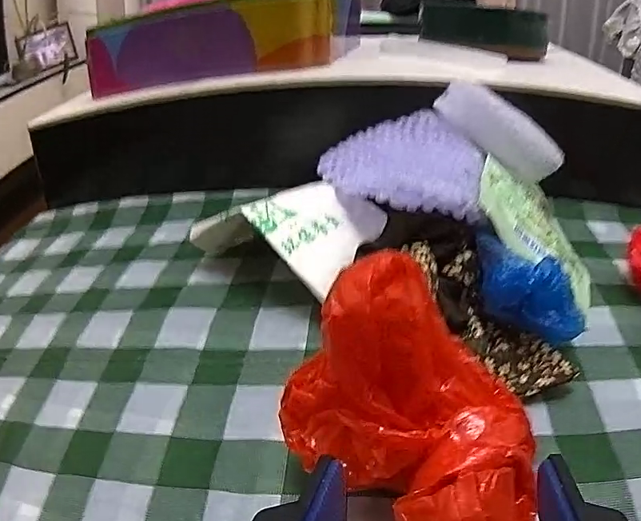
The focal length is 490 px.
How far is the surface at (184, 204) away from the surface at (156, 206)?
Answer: 3 centimeters
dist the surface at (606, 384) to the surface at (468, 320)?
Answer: 8 centimeters
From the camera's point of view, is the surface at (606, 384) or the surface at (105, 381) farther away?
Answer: the surface at (105, 381)
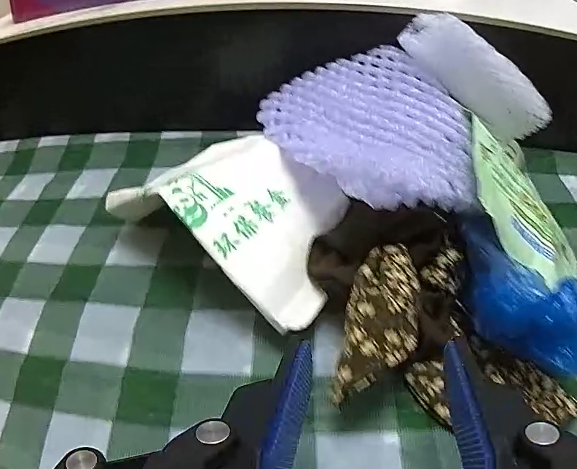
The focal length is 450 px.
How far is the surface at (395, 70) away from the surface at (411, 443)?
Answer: 19 centimeters
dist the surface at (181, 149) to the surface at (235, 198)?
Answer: 13 centimeters
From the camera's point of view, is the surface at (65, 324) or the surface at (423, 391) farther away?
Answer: the surface at (65, 324)
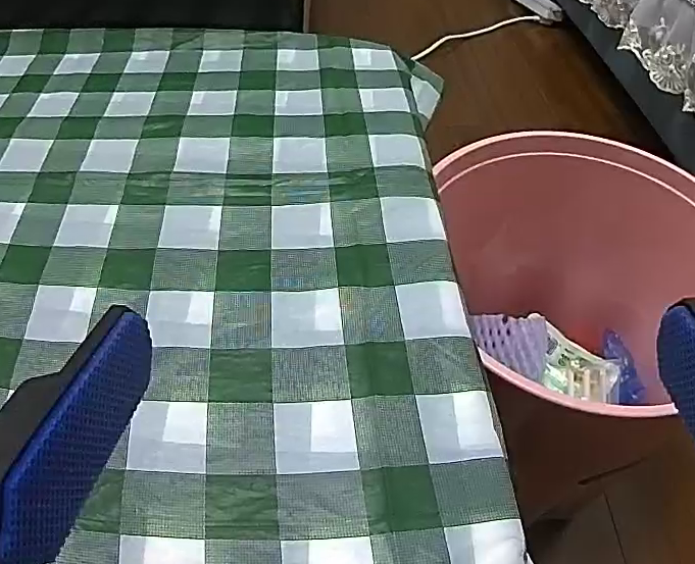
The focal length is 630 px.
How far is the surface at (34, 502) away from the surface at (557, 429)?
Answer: 29 centimeters
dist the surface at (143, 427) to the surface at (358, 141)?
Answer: 21 centimeters
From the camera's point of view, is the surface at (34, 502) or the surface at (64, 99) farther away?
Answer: the surface at (64, 99)
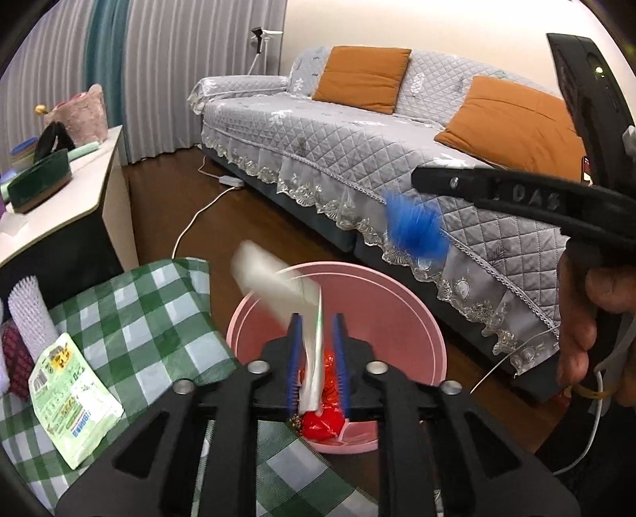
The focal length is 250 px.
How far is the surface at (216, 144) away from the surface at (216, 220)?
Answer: 57 centimeters
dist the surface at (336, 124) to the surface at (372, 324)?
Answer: 49 centimeters
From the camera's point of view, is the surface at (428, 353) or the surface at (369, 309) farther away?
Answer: the surface at (369, 309)
